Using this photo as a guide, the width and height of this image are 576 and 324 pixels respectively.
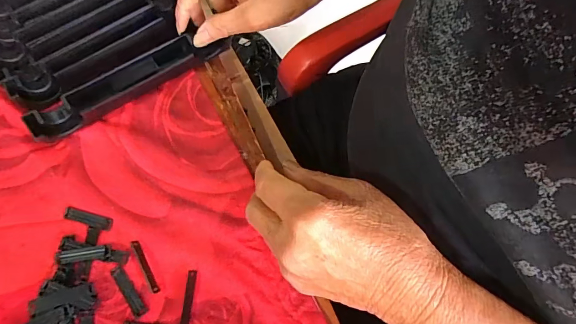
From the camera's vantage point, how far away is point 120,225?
0.31 m

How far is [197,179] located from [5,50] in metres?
0.24

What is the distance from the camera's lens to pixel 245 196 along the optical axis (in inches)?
12.54

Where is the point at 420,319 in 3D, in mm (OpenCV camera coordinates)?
(74, 88, 202)

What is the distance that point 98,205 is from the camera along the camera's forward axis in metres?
0.31

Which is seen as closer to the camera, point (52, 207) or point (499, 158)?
point (499, 158)

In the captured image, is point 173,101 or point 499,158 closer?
point 499,158

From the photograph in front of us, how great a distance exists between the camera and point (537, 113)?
0.539ft

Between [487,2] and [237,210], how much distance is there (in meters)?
0.23

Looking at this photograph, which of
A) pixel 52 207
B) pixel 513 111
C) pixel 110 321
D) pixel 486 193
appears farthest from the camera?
pixel 52 207

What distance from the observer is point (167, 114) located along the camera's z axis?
34.5 centimetres

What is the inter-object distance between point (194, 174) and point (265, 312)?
134mm

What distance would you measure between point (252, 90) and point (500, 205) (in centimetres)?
26.2

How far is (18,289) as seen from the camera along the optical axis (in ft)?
0.95

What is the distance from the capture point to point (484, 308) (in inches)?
7.68

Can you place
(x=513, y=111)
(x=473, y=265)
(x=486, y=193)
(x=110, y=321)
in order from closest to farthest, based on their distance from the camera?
1. (x=513, y=111)
2. (x=486, y=193)
3. (x=473, y=265)
4. (x=110, y=321)

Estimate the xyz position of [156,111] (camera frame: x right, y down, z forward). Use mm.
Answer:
(-127, -49, 347)

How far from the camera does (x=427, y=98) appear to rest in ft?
0.70

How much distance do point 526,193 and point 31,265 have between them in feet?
1.18

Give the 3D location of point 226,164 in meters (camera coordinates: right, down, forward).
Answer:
(-0.056, 0.002, 0.329)

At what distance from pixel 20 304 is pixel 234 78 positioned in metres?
0.27

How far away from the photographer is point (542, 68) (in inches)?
6.44

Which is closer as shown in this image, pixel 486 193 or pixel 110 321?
pixel 486 193
